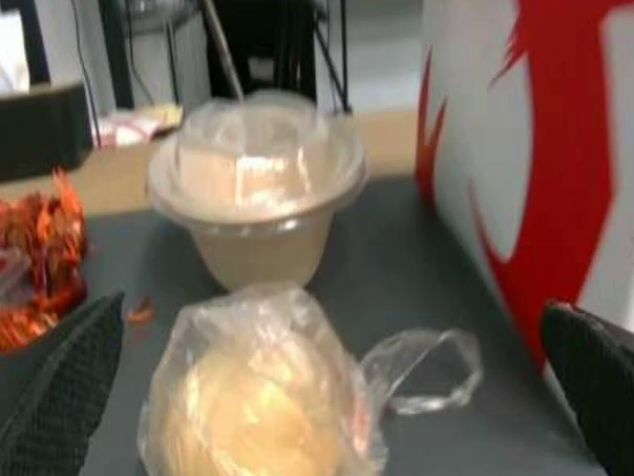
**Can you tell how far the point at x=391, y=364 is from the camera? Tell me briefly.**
It's 26.6cm away.

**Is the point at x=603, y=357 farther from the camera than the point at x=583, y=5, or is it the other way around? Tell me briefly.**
I think the point at x=583, y=5.

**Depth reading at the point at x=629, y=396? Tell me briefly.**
Estimated at 9.4cm.

